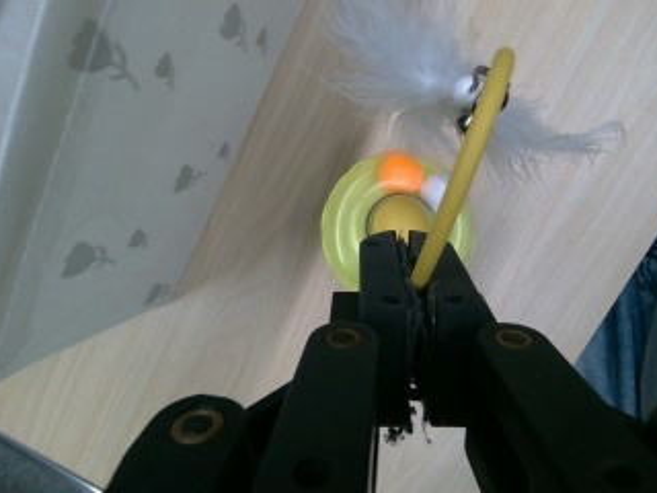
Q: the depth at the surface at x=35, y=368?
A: ~405 millimetres.
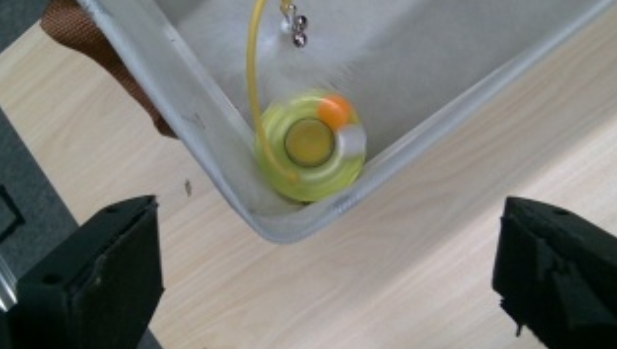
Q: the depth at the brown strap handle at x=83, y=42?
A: ~218 millimetres.
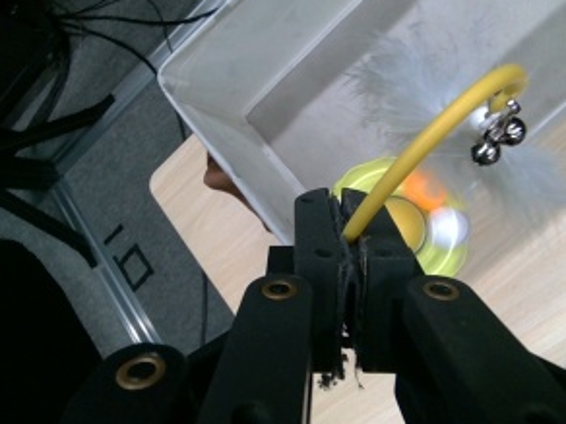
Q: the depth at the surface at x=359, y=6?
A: ~525 millimetres.
